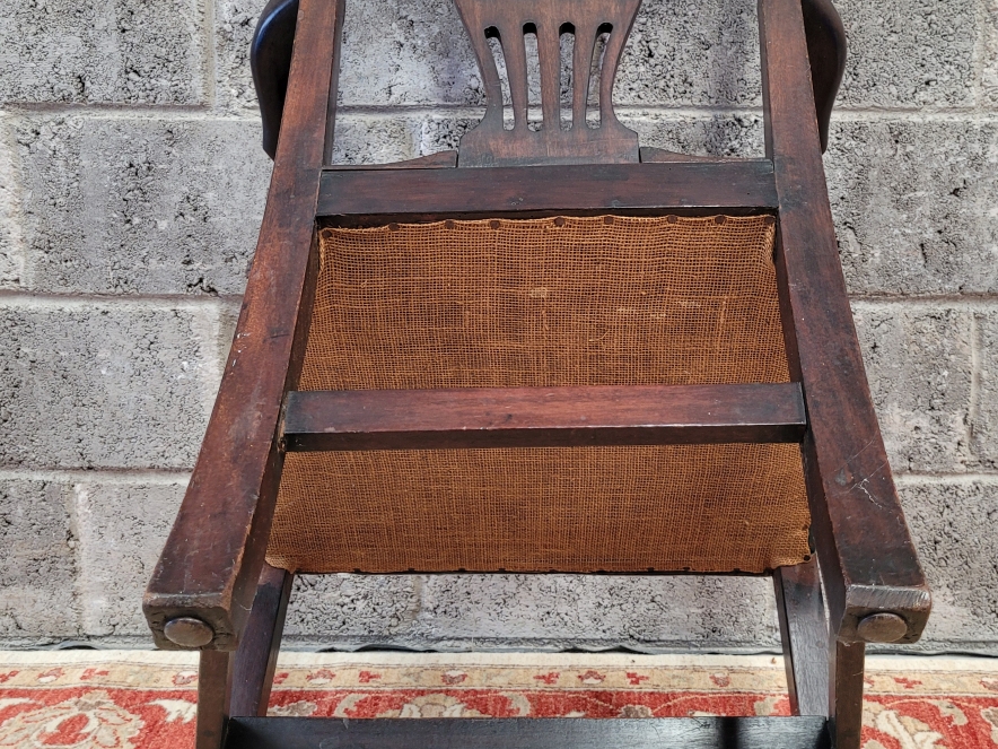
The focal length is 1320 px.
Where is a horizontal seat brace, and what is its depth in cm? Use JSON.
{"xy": [527, 748], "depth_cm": 109.7}
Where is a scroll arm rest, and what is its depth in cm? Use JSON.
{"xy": [821, 52], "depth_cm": 133.1}
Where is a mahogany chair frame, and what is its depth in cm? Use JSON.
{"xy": [560, 179], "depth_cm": 115.5}
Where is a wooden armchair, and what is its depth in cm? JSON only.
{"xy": [542, 368], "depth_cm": 122.5}
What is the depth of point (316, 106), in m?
1.187
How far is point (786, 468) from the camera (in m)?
1.193
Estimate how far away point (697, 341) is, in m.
1.205
